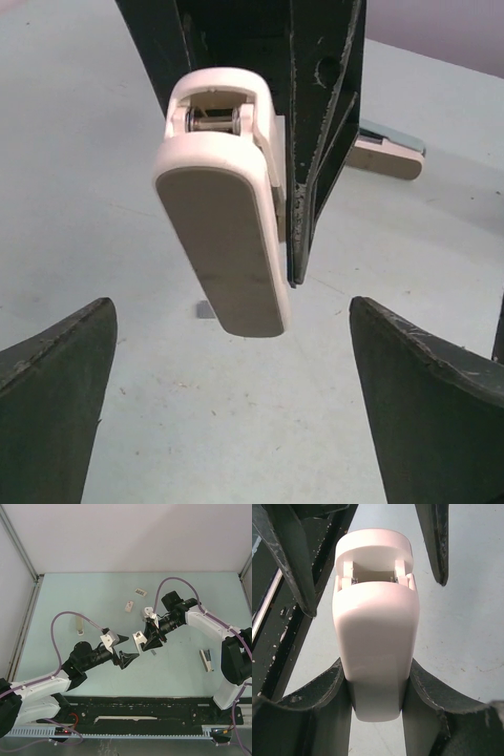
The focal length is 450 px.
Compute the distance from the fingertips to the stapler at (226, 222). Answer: 3.9 cm
